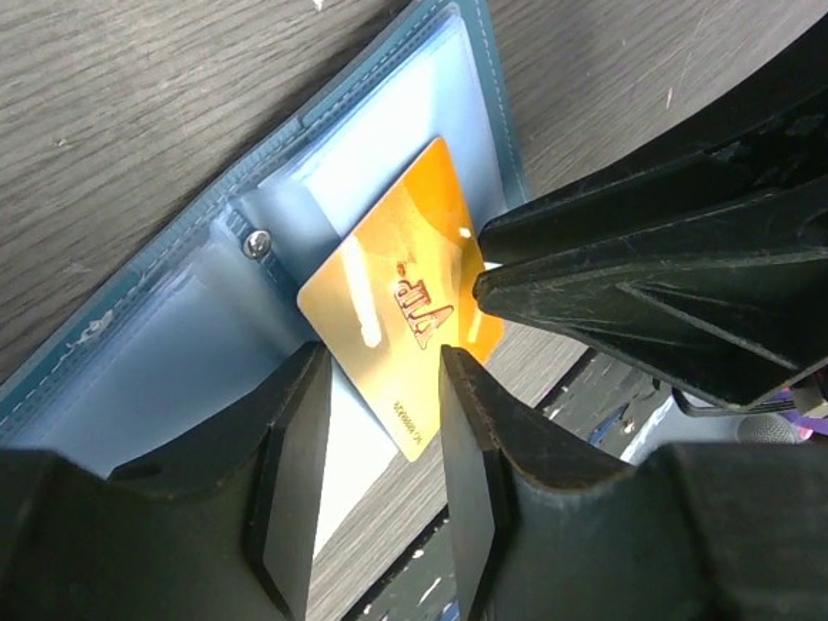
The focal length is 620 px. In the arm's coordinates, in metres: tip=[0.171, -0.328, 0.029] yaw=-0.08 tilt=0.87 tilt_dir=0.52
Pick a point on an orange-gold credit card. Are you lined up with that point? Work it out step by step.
Orange-gold credit card: at (386, 300)
Going straight down, the gripper lands at: (367, 349)
Error right in the picture ≈ 0.005 m
Error up in the picture ≈ 0.011 m
Picture right, in the arm's axes = (cos(yaw), sin(yaw)) = (cos(-0.08), sin(-0.08)) = (0.997, -0.080)
Picture up, in the arm's axes = (-sin(yaw), cos(yaw)) = (0.080, 0.997)
Move = error right × picture right + error up × picture up = 0.005 × (0.997, -0.080) + 0.011 × (0.080, 0.997) = (0.006, 0.011) m
Target = tip + move = (0.171, -0.328) + (0.006, 0.011) = (0.177, -0.317) m
Distance to move = √(0.006² + 0.011²) = 0.013 m
Lined up (within 0.02 m)? 0.013 < 0.02, so yes
